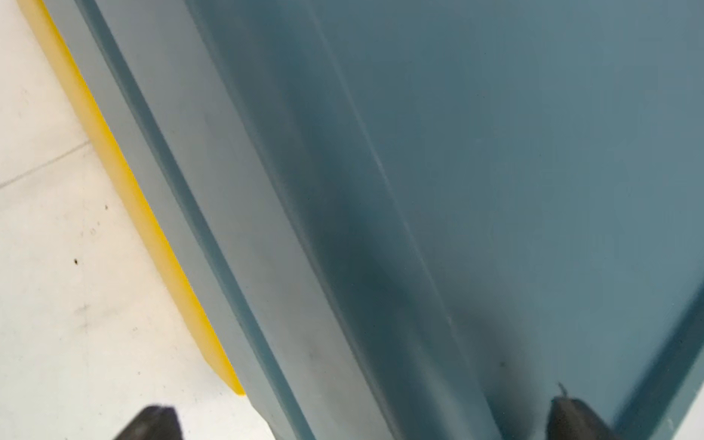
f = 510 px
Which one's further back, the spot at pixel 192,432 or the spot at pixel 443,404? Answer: spot at pixel 192,432
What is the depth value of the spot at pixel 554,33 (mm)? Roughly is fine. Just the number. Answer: 112
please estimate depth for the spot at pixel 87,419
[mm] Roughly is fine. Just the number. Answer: 264
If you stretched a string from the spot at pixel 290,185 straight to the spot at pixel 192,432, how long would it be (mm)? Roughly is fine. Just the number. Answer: 252
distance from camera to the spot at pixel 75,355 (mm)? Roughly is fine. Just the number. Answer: 259
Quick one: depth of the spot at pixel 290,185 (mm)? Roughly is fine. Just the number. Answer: 79
